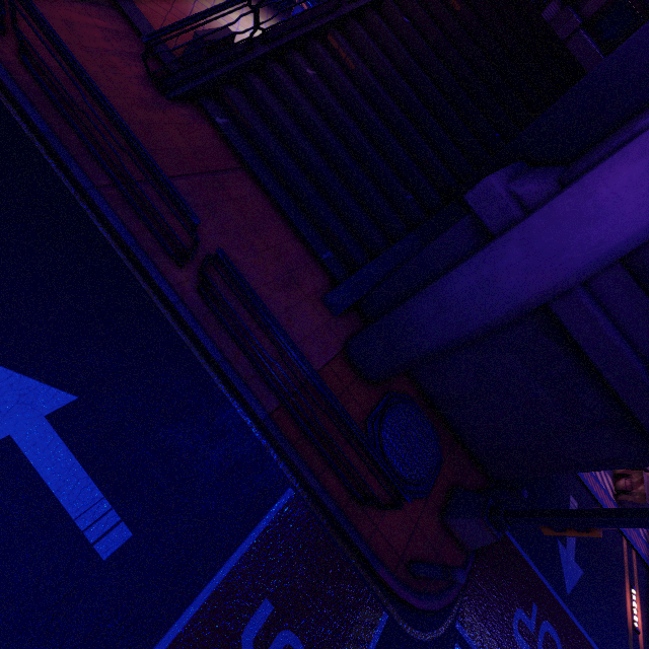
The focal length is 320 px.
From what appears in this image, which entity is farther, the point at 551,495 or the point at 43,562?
the point at 551,495

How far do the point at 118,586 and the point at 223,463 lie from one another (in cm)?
176

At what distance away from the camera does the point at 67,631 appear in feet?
11.5

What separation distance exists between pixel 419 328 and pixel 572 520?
3915 millimetres

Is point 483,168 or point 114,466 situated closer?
point 114,466

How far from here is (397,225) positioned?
841 cm

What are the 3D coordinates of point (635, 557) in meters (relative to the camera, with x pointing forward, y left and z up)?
(10.51, -10.06, -7.54)

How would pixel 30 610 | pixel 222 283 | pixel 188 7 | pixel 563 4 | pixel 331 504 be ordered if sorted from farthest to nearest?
pixel 563 4 → pixel 188 7 → pixel 222 283 → pixel 331 504 → pixel 30 610

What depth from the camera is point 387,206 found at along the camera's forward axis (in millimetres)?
8586

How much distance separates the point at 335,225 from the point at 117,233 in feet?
15.5

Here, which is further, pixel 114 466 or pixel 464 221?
pixel 464 221

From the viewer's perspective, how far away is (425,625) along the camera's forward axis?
5.69m

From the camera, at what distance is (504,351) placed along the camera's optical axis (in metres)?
6.36

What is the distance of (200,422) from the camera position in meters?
5.12

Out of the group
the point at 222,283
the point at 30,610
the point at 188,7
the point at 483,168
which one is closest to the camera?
the point at 30,610

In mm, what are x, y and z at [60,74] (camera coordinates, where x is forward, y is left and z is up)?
(6285, 5117, 4842)

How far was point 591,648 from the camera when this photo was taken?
766cm

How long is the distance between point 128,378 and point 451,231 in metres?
5.94

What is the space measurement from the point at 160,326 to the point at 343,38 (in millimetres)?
9457

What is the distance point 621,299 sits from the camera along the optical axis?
5.10m

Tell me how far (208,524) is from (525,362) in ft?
20.0

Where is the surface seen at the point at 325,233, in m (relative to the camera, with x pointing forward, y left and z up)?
(8.30, -0.01, 2.32)

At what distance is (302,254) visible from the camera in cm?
784
